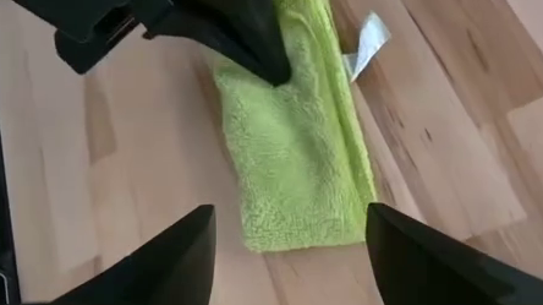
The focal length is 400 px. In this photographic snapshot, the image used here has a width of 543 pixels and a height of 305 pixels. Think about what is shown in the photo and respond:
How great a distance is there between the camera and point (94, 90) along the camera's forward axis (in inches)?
12.85

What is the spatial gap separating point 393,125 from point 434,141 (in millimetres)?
24

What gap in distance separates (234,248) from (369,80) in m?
0.132

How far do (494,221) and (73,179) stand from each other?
296 mm

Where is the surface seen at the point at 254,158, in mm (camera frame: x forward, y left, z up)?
(226, 9, -3)

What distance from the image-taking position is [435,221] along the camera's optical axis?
208mm

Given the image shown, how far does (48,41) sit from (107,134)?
0.428 ft

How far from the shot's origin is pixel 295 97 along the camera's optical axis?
0.222 meters

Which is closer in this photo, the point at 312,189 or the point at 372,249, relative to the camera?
the point at 372,249

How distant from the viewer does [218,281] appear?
0.819ft

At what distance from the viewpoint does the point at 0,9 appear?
0.405 metres

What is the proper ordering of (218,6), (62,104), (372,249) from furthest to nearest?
1. (62,104)
2. (218,6)
3. (372,249)

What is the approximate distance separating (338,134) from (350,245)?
62 mm

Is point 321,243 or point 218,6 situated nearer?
point 218,6

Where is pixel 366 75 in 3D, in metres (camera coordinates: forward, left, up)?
(0.237, -0.056, 0.046)

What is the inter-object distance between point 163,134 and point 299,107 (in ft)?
0.382

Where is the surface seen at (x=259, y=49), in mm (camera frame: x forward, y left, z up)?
(209, 6, 54)

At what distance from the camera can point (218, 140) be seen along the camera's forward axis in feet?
0.883

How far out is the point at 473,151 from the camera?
0.680ft

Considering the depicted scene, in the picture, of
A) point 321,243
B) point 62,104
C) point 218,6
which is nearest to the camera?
point 218,6

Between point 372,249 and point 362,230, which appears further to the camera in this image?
point 362,230

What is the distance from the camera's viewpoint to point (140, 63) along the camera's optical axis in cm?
31.2

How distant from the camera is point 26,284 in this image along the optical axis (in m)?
0.317
